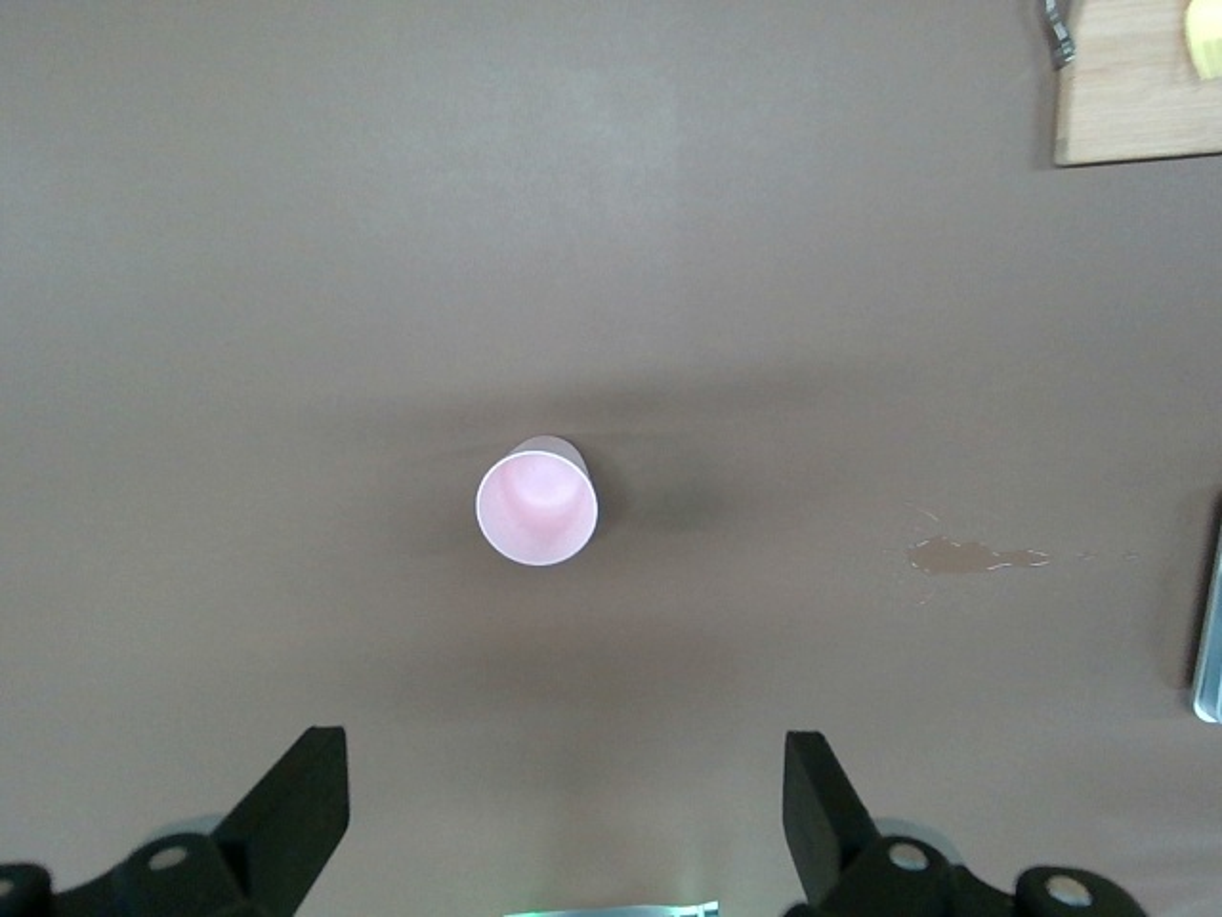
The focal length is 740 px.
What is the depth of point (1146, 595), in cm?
58.4
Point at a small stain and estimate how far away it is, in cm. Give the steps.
Location: (940, 554)
Edge pixels: (907, 554), (1047, 554)
Size in pixels = 1047 − 907 = 140 px
Actual size ≈ 11.1 cm
Distance from the camera = focal length × actual size ÷ size in pixels = 740 × 11.1 ÷ 140 = 58.7 cm
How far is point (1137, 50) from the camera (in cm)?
46.5
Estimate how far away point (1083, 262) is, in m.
0.509
